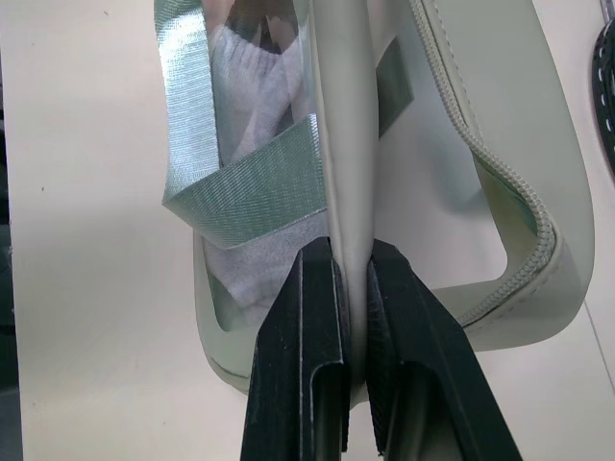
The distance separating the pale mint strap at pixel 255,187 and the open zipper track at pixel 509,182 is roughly 67 mm.
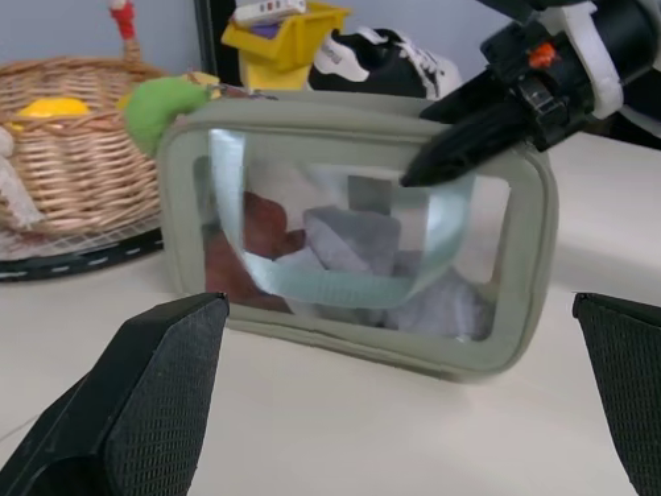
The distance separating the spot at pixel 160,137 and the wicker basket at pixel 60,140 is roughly 132 mm.
